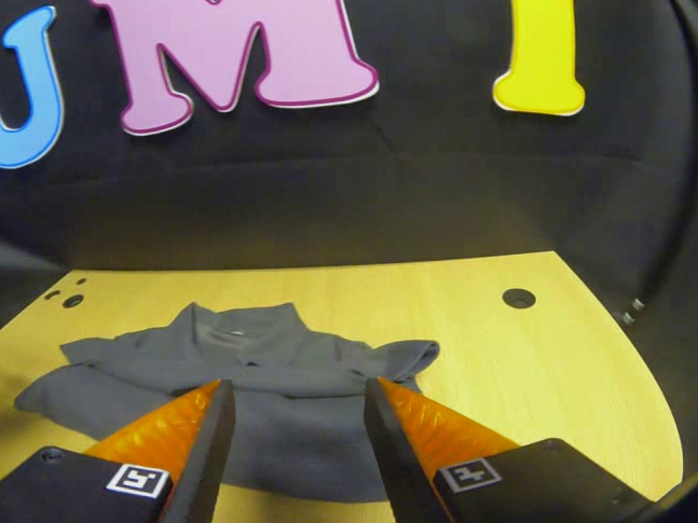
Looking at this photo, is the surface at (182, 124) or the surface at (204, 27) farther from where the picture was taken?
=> The surface at (182, 124).
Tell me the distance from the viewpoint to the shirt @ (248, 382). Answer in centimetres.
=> 37.5 centimetres.
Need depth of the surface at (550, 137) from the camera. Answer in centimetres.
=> 43.4 centimetres.
